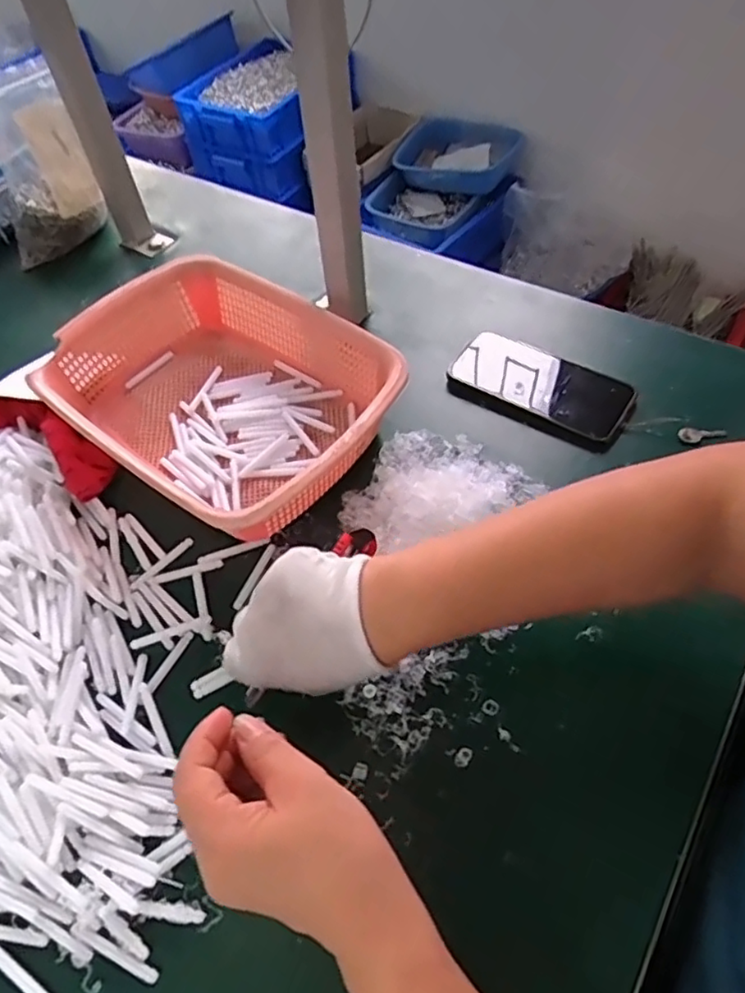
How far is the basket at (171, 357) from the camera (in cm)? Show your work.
Edge pixels: (85, 308), (348, 470)
Actual size ≈ 27.3 cm
Apparent size = sqrt((348 - 85)^2 + (470 - 308)^2) = 309 px
Focal length ≈ 620 px
Distance from the camera = focal length * actual size / apparent size = 620 * 27.3 / 309 = 54.8 cm
